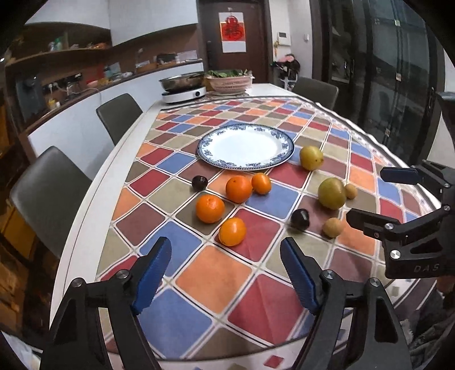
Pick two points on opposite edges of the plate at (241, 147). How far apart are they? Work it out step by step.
Physical span: about 21.6 cm
Edge pixels: (197, 147), (294, 147)
Span in the image = 294 - 197 = 97 px
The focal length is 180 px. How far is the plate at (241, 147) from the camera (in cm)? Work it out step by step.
Distance = focal length * physical span / span in the image = 180 * 21.6 / 97 = 40.1 cm
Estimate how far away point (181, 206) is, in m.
0.273
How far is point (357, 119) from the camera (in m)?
1.238
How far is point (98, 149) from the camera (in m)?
1.000
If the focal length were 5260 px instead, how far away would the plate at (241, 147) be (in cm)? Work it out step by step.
Distance = focal length * physical span / span in the image = 5260 * 21.6 / 97 = 1171.3 cm
